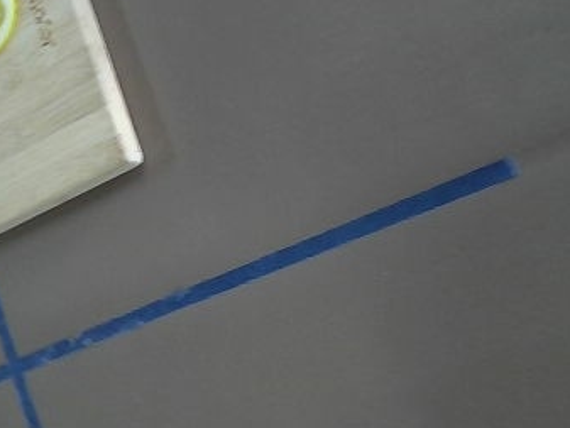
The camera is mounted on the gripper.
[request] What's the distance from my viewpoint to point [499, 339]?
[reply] around 37.9 centimetres
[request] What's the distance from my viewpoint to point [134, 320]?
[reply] around 45.3 centimetres
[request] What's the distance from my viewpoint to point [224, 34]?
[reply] around 43.1 centimetres
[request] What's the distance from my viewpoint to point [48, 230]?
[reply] around 47.7 centimetres
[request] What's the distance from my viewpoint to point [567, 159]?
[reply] around 36.8 centimetres
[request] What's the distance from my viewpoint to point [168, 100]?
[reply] around 44.4 centimetres
